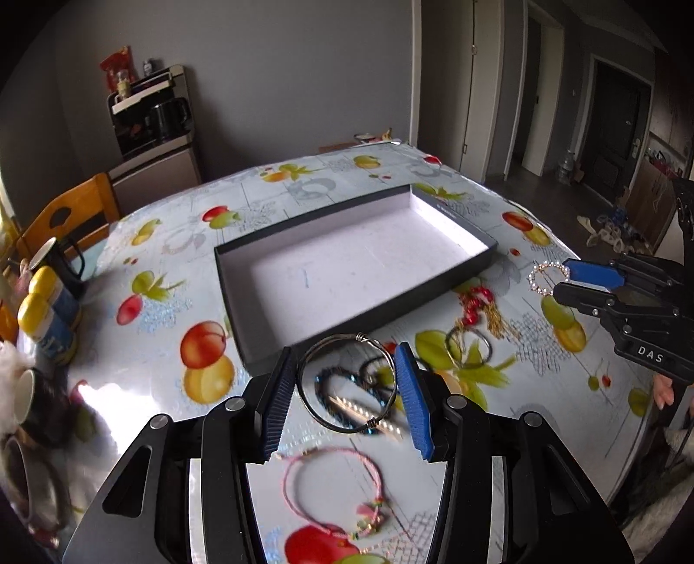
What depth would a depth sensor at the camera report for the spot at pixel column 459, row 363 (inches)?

8.8 in.

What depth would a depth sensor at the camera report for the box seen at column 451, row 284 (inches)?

10.9 in.

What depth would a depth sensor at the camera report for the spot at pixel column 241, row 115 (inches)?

42.4 in.

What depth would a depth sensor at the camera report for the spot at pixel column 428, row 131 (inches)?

75.8 in.

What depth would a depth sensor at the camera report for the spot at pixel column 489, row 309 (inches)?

10.4 in.

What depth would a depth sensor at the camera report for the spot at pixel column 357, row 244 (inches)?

13.4 in.

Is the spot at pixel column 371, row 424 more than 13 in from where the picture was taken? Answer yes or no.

No.

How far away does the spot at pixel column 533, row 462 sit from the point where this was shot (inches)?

1.7 in.

